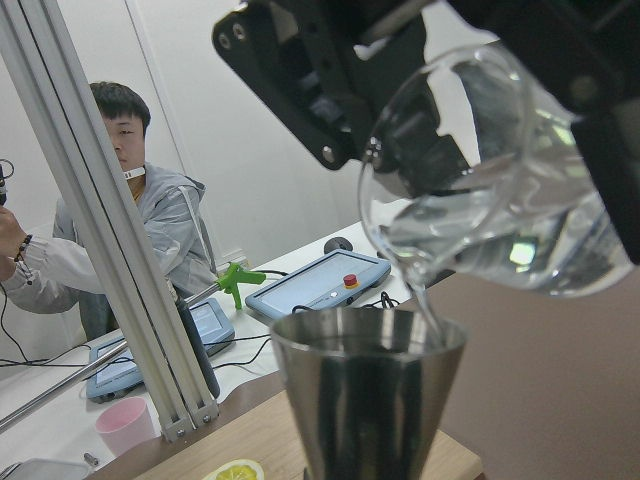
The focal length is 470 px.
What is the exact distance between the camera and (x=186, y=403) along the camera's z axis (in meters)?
0.557

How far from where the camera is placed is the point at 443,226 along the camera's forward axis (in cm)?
14.1

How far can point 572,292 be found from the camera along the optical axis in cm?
14.7

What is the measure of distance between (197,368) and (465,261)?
1.562 ft

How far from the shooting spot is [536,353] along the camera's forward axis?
21.64 inches

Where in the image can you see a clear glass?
(491, 179)

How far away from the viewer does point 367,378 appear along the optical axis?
0.105 m

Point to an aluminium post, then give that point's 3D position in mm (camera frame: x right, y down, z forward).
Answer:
(100, 229), at (-228, -14, 481)

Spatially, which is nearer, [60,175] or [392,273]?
[60,175]

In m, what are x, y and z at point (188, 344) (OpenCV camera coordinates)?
(-0.155, 0.120, 0.547)

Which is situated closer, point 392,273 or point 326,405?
point 326,405

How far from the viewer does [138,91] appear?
2.282m

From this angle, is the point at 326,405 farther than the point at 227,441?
No

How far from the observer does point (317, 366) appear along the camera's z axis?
4.12 inches

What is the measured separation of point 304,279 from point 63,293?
68.0 centimetres

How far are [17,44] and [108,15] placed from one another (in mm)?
2075

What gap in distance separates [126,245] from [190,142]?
207.0cm

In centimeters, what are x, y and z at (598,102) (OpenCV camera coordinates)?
(6.0, -3.0, 10.0)

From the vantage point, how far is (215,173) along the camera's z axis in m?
2.535

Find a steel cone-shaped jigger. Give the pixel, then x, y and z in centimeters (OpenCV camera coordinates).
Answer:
(370, 399), at (1.1, 3.6, 10.6)
